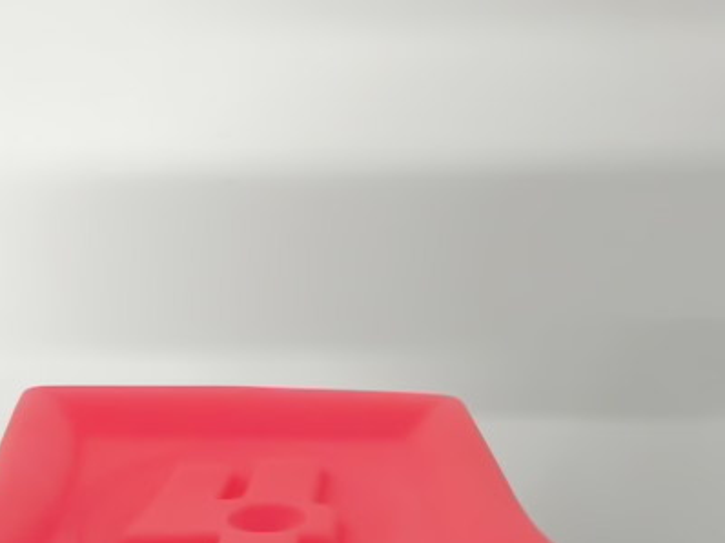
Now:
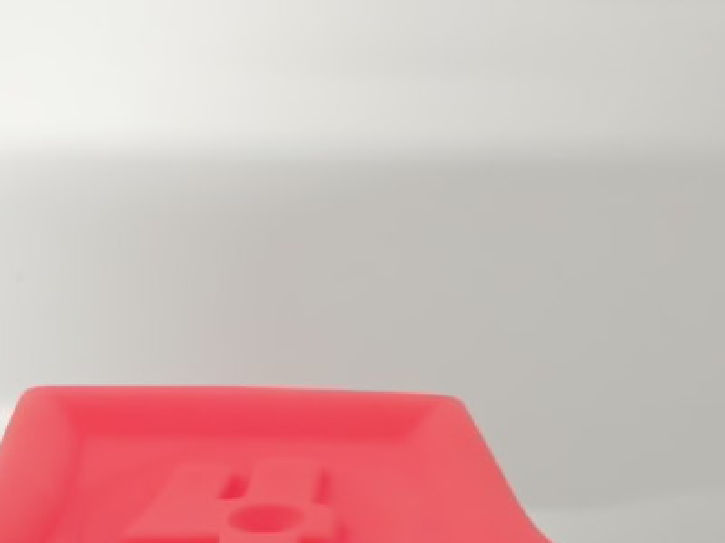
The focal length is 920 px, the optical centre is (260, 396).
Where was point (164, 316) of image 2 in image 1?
out of view
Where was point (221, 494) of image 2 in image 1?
moved
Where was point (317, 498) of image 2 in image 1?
moved
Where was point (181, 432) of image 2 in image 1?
moved
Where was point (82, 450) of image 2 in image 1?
moved
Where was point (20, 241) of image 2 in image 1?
out of view
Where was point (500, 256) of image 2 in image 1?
out of view
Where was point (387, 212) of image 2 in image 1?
out of view
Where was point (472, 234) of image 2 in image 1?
out of view
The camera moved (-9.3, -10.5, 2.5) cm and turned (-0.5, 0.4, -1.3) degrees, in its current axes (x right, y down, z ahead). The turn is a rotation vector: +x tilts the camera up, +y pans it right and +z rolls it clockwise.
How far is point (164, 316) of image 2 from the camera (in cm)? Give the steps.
In image 1: out of view, so can't triangulate
Depth by eye ≈ 17.8 cm
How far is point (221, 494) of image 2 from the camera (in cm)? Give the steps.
In image 1: it moved, so can't triangulate
Depth by eye ≈ 8.6 cm
